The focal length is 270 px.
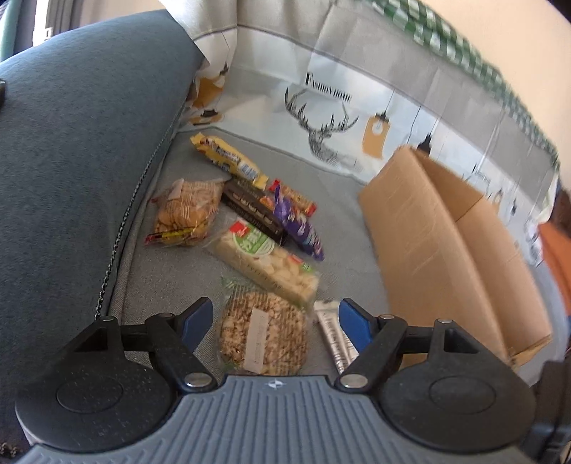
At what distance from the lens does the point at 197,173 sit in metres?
0.336

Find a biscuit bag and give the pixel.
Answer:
(185, 211)

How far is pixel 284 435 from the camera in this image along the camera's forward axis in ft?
0.133

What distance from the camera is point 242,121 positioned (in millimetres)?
437

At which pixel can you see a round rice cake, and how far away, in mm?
[263,334], 207 mm

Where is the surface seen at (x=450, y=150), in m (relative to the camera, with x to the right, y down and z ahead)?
(0.516, -0.261, 0.635)

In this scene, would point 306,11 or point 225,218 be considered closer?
point 225,218

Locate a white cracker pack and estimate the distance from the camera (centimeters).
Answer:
(267, 264), 25.4 centimeters

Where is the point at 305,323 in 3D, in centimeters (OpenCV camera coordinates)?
(2.5, 7.8, 23.3)

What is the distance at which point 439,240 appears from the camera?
0.267 meters

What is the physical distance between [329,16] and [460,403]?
62.4cm

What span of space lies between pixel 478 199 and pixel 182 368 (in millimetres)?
617

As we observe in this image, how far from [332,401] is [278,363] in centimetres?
15.9

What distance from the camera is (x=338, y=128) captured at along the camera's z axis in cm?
56.7

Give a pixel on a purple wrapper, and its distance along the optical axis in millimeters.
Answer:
[297, 223], 269 millimeters

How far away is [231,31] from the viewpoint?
35.9cm

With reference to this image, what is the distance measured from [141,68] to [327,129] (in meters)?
0.455

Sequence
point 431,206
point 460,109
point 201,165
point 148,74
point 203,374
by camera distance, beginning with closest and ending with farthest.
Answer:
point 203,374 → point 148,74 → point 431,206 → point 201,165 → point 460,109

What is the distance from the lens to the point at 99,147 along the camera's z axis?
0.428 ft

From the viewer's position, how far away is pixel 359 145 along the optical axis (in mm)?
579
